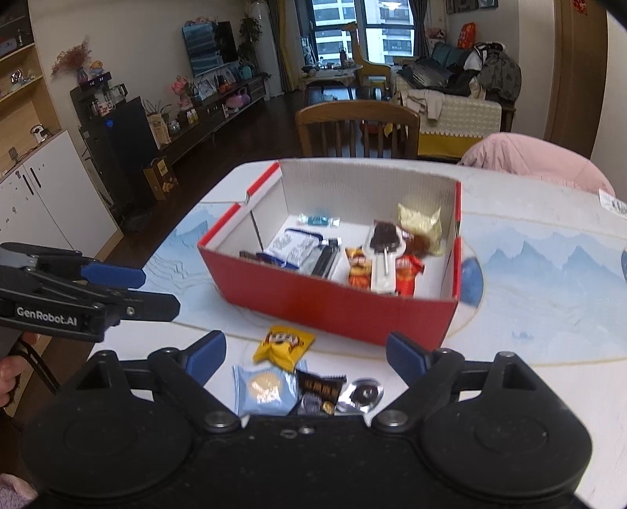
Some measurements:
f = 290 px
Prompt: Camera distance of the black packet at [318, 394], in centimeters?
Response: Approximately 26.2 centimeters.

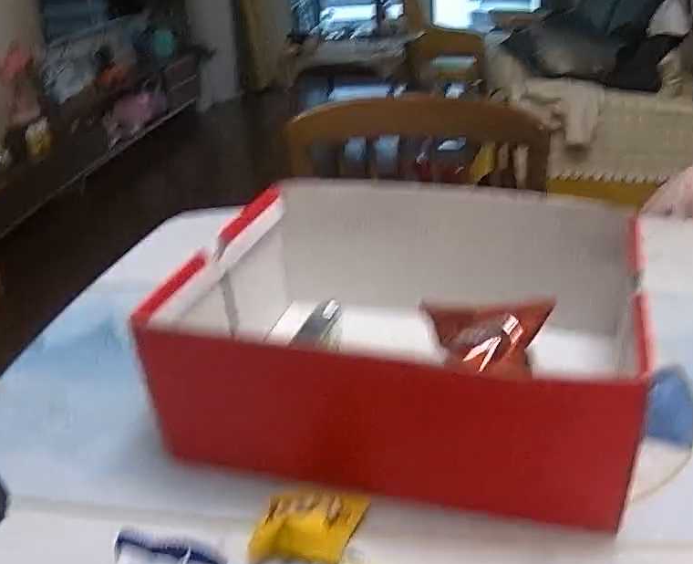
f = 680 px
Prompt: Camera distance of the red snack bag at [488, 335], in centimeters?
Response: Approximately 40.3 centimeters.

